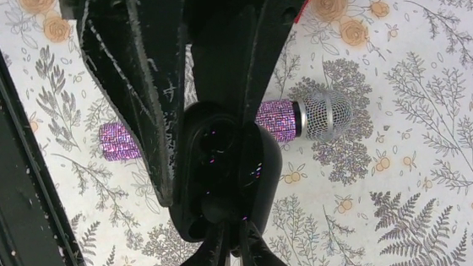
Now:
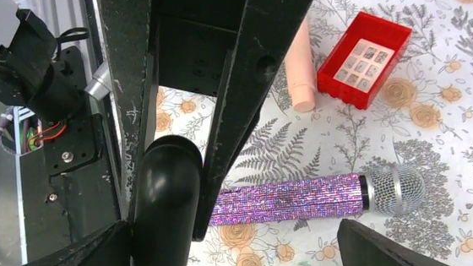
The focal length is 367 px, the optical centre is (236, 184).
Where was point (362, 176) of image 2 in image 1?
[295, 102]
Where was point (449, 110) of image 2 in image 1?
[377, 27]
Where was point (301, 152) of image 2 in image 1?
hidden
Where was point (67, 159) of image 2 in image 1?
out of view
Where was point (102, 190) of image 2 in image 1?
out of view
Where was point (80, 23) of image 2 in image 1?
out of view
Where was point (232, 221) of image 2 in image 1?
hidden
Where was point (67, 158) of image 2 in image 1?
out of view
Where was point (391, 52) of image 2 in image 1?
out of view
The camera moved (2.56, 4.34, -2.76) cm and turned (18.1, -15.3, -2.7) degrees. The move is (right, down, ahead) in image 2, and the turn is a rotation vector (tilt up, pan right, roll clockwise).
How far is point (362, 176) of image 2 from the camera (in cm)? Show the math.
Same point in image 1: (295, 102)
Lens distortion: small
Corrected for the turn = (295, 102) rotated by (-18.1, 15.3, 2.7) degrees = (403, 224)
Shift in y = 224 - 176 = 48 px
Pixels from centre = 224 - 184 = 40 px
Depth = (focal length × move down - pixels from centre × move ahead) / shift = (367 × 4.34 - 40 × (-2.76)) / 48 = (1592.78 - (-110.4)) / 48 = 1703.18 / 48 = 35.5 cm
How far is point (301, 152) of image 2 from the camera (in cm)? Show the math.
Same point in image 1: hidden, so can't triangulate
Estimated depth ≈ 41.1 cm
